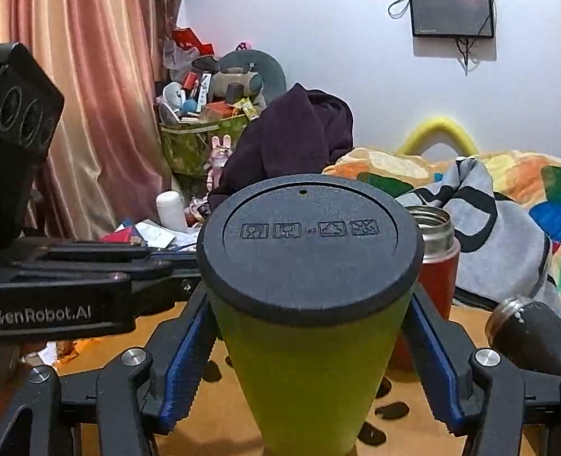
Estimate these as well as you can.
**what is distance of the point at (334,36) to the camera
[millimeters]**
1621

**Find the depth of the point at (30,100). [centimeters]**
11

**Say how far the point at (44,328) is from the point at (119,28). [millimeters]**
2063

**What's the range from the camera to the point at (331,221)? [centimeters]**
9

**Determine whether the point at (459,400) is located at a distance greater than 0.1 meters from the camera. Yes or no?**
no

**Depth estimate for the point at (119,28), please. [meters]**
1.55

